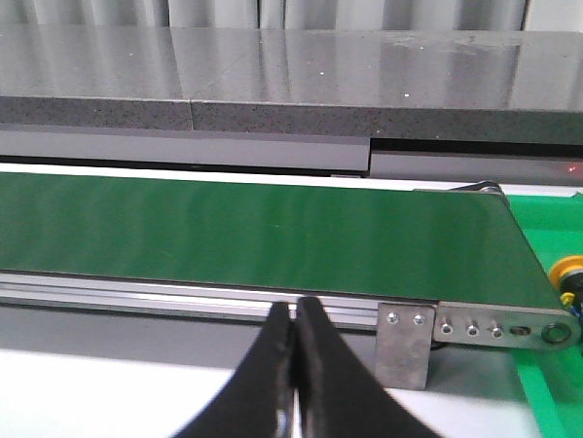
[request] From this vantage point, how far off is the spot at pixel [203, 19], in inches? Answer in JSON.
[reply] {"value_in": 46.4}
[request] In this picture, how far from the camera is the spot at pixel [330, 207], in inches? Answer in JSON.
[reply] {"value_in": 15.5}
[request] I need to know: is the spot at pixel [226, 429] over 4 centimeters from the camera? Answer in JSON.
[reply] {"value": true}
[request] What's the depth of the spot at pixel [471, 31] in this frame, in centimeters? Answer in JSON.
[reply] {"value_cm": 105.5}
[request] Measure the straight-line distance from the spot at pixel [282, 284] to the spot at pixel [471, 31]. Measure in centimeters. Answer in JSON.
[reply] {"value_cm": 96.4}
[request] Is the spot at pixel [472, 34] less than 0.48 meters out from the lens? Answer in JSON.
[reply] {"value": false}
